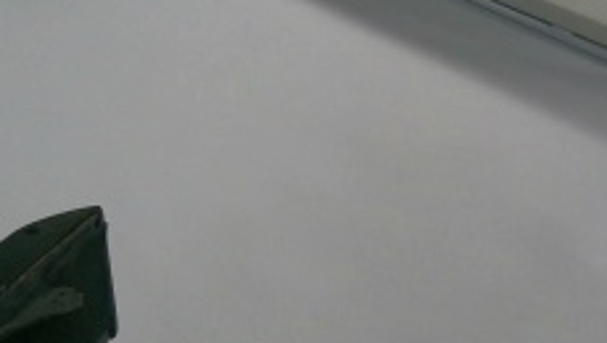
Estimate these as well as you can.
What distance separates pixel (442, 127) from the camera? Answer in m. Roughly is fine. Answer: 0.22
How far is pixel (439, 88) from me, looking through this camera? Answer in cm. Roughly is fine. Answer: 23
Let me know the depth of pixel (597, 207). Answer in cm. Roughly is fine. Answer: 19
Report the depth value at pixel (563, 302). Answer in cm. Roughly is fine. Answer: 17
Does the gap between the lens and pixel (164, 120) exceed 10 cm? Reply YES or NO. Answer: YES
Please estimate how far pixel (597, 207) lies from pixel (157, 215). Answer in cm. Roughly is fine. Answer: 15
